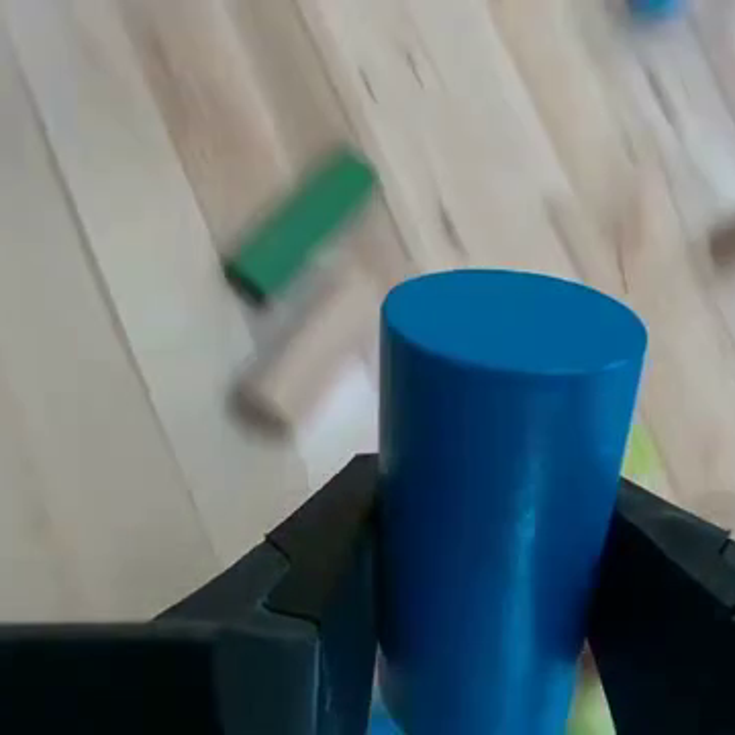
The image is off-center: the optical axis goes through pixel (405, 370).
[request] What translation vector, in cm, points from the camera to the blue cylinder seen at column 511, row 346? Axes: x right, y down, z forward.
[reply] (1.0, -0.3, 7.1)
